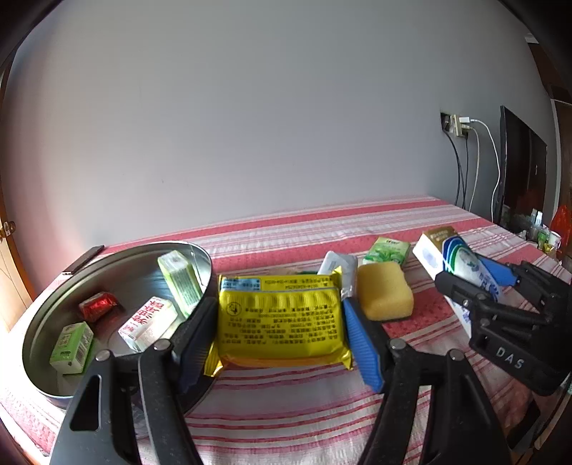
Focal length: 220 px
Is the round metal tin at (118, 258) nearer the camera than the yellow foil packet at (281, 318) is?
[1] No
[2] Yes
1
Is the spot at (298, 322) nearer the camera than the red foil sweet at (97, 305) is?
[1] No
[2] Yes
2
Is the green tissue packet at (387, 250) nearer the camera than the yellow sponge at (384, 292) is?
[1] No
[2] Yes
1
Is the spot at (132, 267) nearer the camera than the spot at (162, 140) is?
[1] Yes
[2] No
1
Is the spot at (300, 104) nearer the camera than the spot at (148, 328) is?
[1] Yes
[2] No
2
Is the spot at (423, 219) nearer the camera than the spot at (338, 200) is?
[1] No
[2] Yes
2
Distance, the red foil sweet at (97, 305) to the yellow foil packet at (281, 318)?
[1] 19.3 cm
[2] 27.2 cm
2
